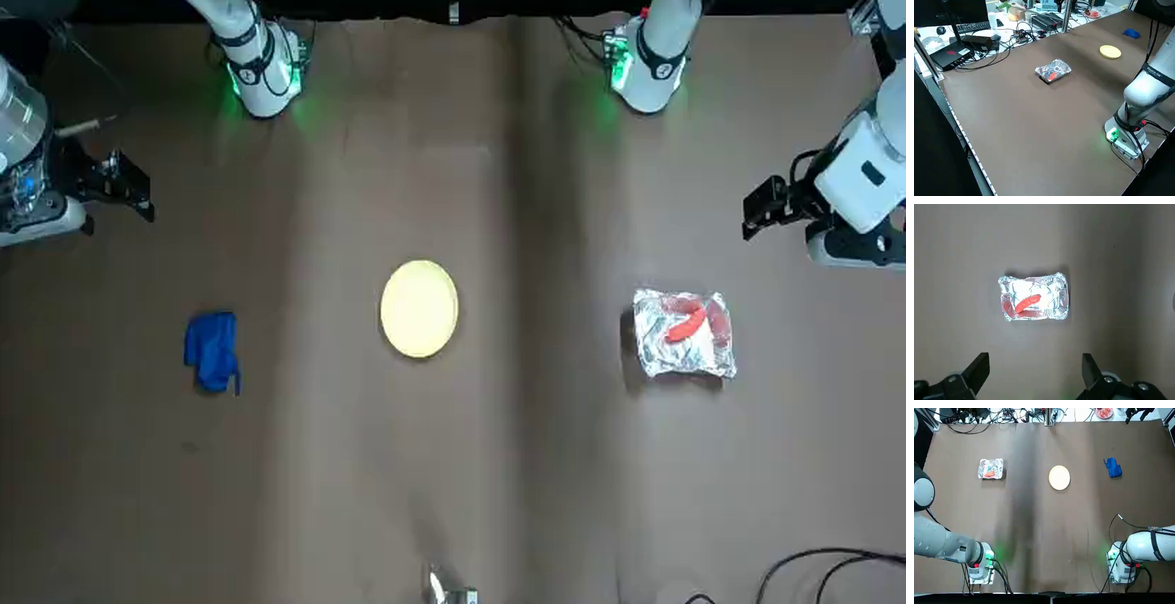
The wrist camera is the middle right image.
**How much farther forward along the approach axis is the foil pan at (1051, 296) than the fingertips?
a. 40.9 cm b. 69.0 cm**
a.

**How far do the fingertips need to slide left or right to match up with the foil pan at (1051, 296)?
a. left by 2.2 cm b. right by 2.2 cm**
b.

